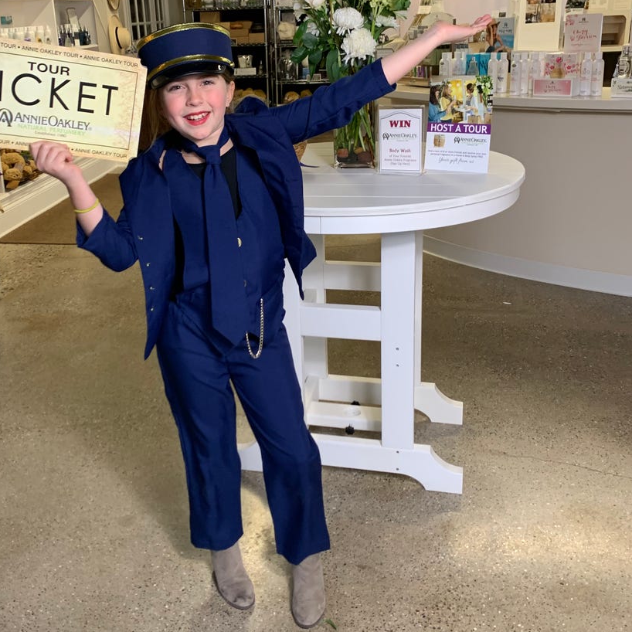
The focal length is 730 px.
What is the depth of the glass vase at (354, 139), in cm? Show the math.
Opposite edges: (367, 104), (367, 168)
True span ~ 20.2 cm
Span in the image = 168 - 104 = 64 px
Distance from the camera = focal length * true span / span in the image = 730 * 20.2 / 64 = 230.4 cm
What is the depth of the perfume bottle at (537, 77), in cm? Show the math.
Opposite edges: (538, 52), (533, 97)
True span ~ 24.1 cm
Span in the image = sqrt((538 - 533)**2 + (97 - 52)**2) = 45 px
Distance from the camera = focal length * true span / span in the image = 730 * 24.1 / 45 = 391.0 cm
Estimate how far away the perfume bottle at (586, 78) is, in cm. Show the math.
Opposite edges: (588, 52), (585, 98)
True span ~ 23.3 cm
Span in the image = sqrt((588 - 585)**2 + (98 - 52)**2) = 46 px
Distance from the camera = focal length * true span / span in the image = 730 * 23.3 / 46 = 369.8 cm
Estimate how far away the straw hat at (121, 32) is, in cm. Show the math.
Opposite edges: (117, 16), (122, 54)
True span ~ 36.0 cm
Span in the image = sqrt((122 - 117)**2 + (54 - 16)**2) = 38 px
Distance from the camera = focal length * true span / span in the image = 730 * 36.0 / 38 = 691.6 cm
